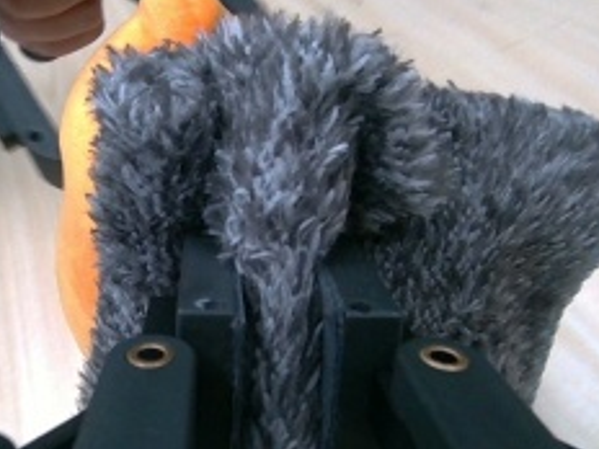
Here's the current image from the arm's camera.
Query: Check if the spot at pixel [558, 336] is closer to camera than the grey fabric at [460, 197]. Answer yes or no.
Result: no
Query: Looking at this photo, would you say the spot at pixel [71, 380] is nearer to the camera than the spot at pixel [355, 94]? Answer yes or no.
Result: no
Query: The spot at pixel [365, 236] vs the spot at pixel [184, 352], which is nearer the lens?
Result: the spot at pixel [184, 352]
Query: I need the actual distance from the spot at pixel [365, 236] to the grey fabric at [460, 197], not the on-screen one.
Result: 1.7 cm
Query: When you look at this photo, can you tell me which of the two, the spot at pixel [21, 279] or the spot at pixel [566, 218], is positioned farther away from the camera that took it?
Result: the spot at pixel [21, 279]
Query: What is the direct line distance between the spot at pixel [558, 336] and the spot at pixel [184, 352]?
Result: 18.9 cm
